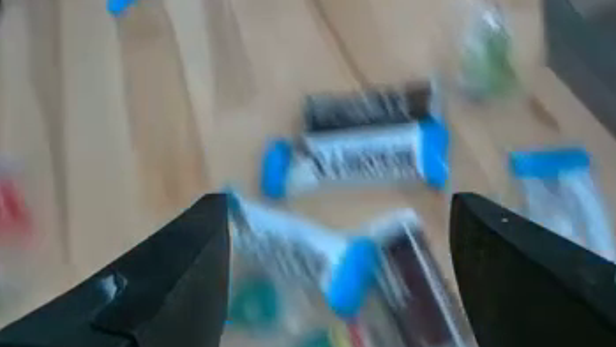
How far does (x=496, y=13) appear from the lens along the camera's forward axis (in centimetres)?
32.9

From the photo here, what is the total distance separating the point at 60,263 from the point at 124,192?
50 millimetres

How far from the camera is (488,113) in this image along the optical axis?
0.971ft

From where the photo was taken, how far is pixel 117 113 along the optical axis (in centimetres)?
36.9

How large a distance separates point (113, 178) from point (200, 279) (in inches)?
11.00

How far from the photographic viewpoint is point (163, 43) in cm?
39.4

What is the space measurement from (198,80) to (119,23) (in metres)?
0.104

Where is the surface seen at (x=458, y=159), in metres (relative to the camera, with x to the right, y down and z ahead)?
(0.074, -0.007, 0.287)

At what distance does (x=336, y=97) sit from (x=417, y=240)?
0.096 metres

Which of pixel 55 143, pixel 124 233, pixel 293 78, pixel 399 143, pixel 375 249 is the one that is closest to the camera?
pixel 375 249

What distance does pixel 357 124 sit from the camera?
30.3 centimetres

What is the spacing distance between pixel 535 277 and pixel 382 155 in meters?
0.209

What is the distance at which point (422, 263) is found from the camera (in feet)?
0.836

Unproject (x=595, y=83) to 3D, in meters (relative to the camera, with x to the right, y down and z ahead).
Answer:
(0.132, -0.042, 0.263)

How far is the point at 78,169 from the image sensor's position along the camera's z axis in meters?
0.351

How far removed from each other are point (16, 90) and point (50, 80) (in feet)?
0.090

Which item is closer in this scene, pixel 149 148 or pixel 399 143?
pixel 399 143

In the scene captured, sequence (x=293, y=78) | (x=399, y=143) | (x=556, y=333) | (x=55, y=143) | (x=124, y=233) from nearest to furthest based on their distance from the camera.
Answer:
(x=556, y=333)
(x=399, y=143)
(x=124, y=233)
(x=293, y=78)
(x=55, y=143)

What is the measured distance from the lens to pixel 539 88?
0.970 feet

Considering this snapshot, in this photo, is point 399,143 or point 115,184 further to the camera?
point 115,184

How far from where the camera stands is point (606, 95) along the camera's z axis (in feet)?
0.847

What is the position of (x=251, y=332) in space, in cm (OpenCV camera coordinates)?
(-2.6, 7.2, 26.9)

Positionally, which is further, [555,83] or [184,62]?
[184,62]
